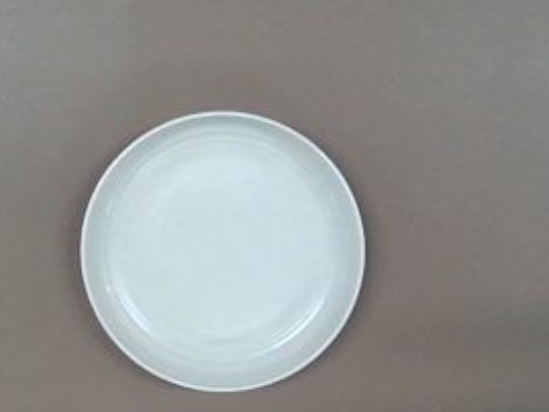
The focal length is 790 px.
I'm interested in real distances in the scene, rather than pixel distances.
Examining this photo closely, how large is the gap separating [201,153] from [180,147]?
0.015 m

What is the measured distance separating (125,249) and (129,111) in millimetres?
98

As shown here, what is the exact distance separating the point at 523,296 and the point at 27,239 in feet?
1.202

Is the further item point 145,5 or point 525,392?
point 525,392

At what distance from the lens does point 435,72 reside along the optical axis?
0.572 m

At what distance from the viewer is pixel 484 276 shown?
585 mm

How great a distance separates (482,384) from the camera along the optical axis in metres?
0.592

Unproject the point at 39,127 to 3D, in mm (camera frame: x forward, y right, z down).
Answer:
(561, -167, -55)

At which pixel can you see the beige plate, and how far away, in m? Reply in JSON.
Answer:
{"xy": [225, 251], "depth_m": 0.570}

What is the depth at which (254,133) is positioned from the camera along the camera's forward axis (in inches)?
21.81

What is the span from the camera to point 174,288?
0.571m

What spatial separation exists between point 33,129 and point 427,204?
0.287 m

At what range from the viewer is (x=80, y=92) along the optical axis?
1.839 feet

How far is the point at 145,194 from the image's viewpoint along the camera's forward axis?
1.845 ft

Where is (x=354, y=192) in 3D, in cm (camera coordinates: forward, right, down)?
(57.5, 5.7, -0.8)

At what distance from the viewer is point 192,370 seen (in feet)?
1.864
